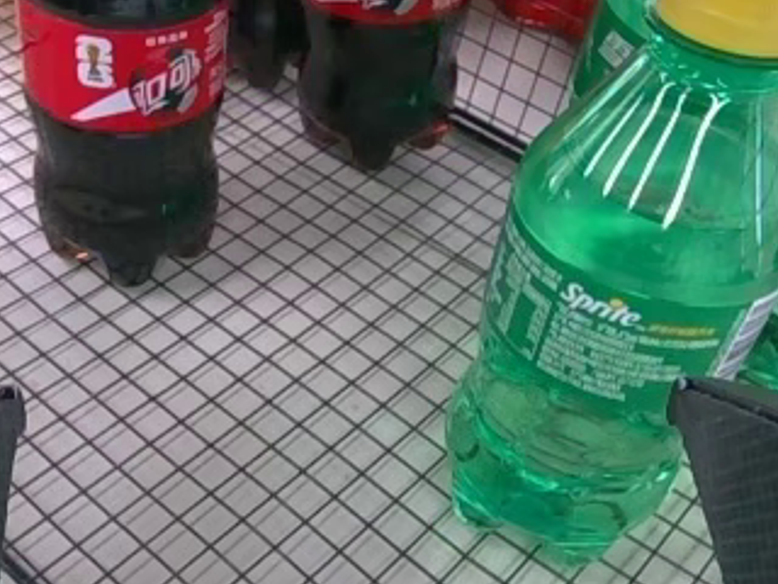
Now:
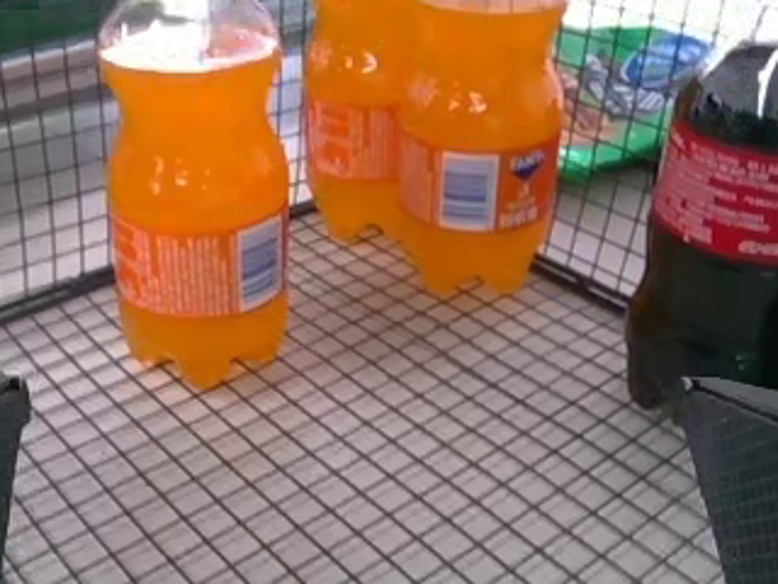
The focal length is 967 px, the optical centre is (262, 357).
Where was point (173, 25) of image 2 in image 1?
out of view
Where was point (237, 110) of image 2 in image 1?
out of view
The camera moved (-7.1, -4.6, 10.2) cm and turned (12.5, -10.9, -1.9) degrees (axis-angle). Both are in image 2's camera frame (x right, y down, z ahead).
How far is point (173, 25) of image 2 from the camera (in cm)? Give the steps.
In image 1: out of view, so can't triangulate
Depth ≈ 28.6 cm
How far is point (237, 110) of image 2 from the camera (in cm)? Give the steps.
In image 1: out of view, so can't triangulate
Depth ≈ 29.5 cm
